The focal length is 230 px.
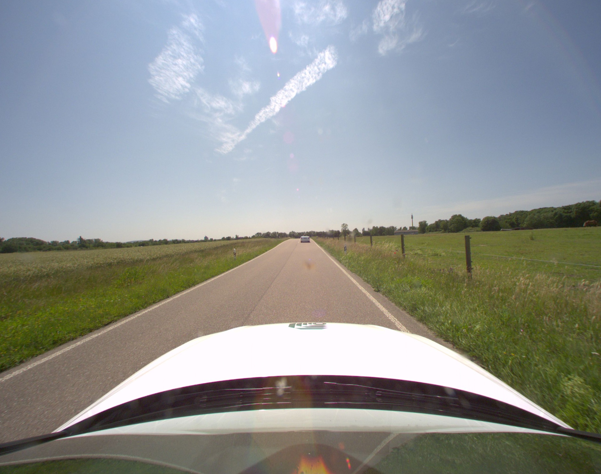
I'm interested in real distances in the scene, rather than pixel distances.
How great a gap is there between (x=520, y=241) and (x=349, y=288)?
2076 cm

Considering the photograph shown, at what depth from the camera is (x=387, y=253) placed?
39.2ft

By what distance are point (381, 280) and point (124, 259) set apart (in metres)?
15.0

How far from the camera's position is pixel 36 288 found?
812 cm

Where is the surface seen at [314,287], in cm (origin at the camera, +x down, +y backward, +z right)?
(145, -675, 43)

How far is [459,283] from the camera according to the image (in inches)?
225

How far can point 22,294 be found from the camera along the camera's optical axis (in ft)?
24.9

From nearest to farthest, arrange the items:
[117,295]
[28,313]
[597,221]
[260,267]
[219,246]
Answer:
[28,313] < [117,295] < [260,267] < [219,246] < [597,221]

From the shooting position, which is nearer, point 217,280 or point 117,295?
point 117,295

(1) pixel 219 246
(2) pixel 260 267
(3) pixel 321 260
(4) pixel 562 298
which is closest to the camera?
(4) pixel 562 298

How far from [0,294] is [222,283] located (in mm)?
6471

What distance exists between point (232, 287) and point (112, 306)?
114 inches

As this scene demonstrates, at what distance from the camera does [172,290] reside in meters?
7.16

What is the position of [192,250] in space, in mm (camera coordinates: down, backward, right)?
(1265, -22472, -10345)

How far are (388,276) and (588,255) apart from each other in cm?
1099

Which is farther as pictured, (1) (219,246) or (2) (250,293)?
(1) (219,246)

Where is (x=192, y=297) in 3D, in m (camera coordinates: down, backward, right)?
(1.63, -6.28, -2.89)

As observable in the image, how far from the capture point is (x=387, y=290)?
5.80 metres

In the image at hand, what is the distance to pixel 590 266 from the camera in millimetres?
7608

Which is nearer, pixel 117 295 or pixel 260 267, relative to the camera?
pixel 117 295

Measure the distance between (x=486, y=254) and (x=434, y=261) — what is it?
3819 millimetres

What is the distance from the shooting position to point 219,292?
6.76 metres

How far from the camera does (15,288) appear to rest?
7.54m
